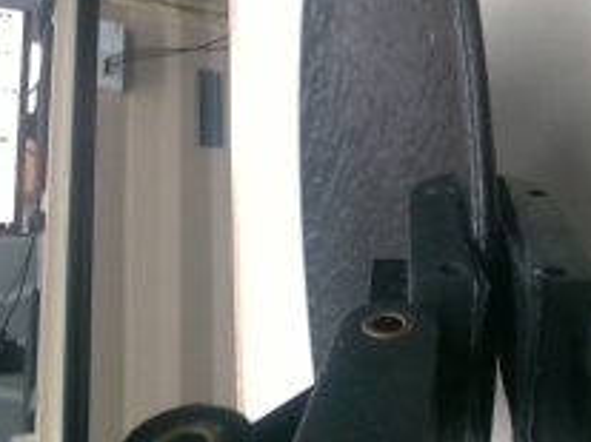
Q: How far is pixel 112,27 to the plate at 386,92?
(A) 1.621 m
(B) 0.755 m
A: A
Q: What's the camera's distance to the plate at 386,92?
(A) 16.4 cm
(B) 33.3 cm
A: A
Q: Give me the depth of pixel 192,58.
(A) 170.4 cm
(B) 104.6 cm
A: A
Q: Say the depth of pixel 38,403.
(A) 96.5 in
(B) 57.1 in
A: B
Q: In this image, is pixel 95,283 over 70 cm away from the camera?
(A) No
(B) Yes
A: B
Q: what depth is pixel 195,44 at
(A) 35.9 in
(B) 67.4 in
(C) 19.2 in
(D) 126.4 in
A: B
